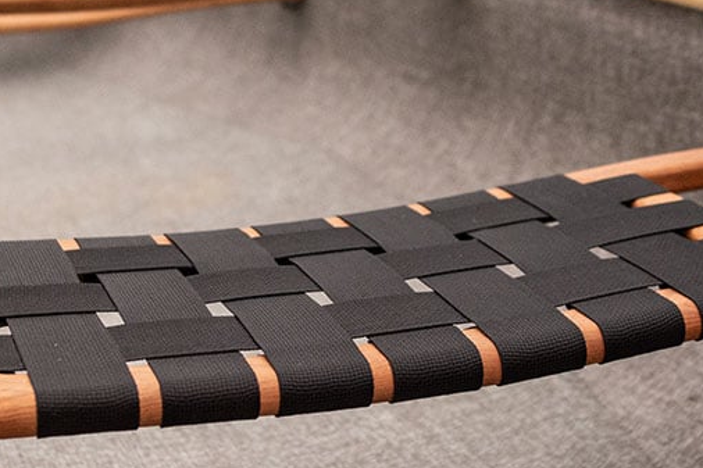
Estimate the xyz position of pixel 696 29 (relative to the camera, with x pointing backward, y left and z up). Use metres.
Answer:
(-2.03, -0.55, 0.33)

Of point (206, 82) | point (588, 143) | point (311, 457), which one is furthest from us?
point (206, 82)

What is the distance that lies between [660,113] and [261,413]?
1.16 metres

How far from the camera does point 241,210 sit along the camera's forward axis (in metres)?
2.72

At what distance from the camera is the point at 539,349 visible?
1.28 metres

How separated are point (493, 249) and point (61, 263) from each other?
524 millimetres

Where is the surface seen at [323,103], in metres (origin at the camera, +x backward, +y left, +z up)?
(-3.06, 0.07, 0.32)

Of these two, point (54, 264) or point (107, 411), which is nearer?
point (107, 411)

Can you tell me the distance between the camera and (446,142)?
8.66ft

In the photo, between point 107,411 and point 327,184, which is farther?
point 327,184

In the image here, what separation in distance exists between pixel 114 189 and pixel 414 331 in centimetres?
170

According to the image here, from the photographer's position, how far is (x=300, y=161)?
9.60 ft

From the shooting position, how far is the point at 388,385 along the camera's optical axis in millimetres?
1235

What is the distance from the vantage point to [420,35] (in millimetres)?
2783

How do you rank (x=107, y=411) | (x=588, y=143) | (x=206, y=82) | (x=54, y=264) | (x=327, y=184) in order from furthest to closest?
1. (x=206, y=82)
2. (x=327, y=184)
3. (x=588, y=143)
4. (x=54, y=264)
5. (x=107, y=411)

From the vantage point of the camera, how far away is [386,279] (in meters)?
1.47

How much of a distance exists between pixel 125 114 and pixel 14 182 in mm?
627

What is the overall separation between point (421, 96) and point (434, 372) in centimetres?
158

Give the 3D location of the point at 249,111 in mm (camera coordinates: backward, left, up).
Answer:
(-3293, 269, 322)

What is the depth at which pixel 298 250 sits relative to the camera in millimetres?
1563

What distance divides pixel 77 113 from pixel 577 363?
8.34 ft

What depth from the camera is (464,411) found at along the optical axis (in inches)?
76.7

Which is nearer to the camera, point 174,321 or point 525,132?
point 174,321
